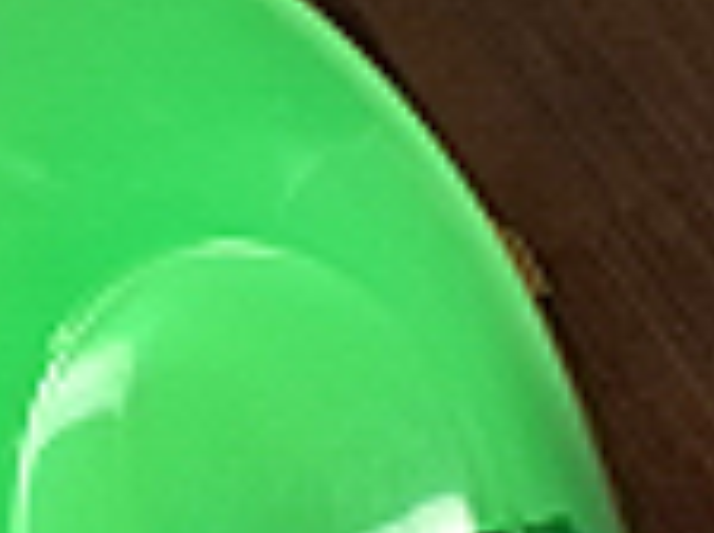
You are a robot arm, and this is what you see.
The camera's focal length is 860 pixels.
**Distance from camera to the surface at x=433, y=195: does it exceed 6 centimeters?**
yes

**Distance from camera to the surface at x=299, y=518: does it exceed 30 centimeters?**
no

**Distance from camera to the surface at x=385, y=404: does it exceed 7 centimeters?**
yes

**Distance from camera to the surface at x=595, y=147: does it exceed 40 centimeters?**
yes

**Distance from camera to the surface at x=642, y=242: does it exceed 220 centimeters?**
no

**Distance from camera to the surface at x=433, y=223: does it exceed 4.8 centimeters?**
yes

